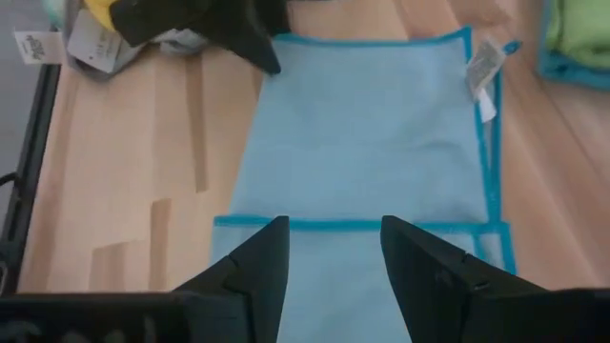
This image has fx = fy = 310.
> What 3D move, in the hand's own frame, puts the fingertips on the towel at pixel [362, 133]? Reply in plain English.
About 3.0 cm to the right, 0.3 cm up and 12.5 cm forward.
